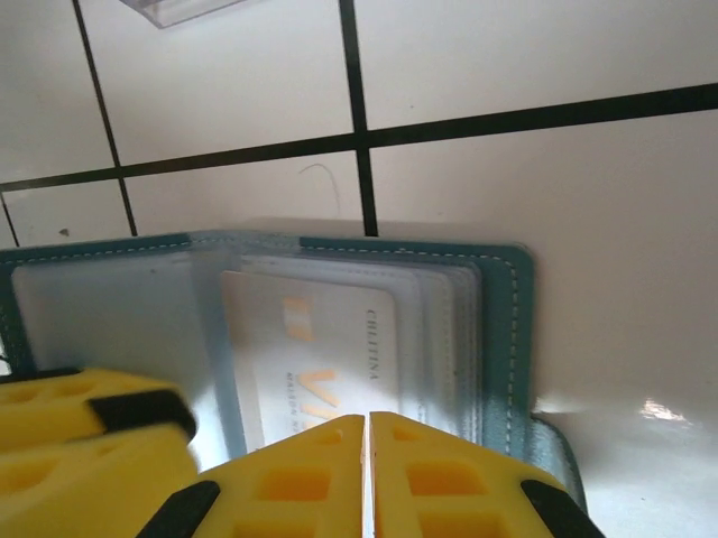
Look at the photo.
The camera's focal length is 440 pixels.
Q1. Would the spot at (x=187, y=174) be more than 7 centimetres from the camera in this shot?
A1. Yes.

Q2. distance the spot at (x=668, y=267) and the spot at (x=592, y=364)
Use cm.
A2. 2.4

Q3. Along the viewing direction, how far away is the spot at (x=668, y=267) (cm)?
A3. 7.9

Q4. Now find how far the spot at (x=356, y=309) is from the spot at (x=595, y=100). Use cm.
A4. 6.4

Q5. How far away from the viewer does the spot at (x=83, y=220) sit (cm)?
A5. 17.6

Q6. distance the spot at (x=555, y=460) and the spot at (x=187, y=174)
Use cm.
A6. 12.6

Q7. Tell me how far into the scene the spot at (x=555, y=460) sits, measured from the camera. Use cm.
A7. 9.7

Q8. How do the spot at (x=356, y=309) and the spot at (x=595, y=100) compare, which is closer to the camera?
A8. spot at (x=595, y=100)

